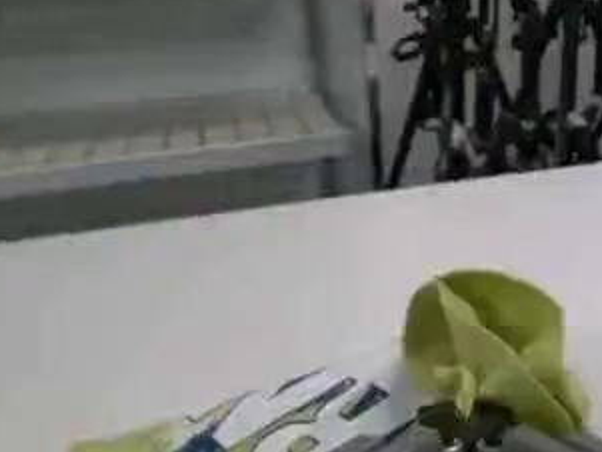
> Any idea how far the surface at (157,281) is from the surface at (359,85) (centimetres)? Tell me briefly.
Looks like 60cm.
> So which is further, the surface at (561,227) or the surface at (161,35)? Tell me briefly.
The surface at (161,35) is farther.
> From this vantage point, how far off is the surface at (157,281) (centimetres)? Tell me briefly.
Estimated at 55cm.
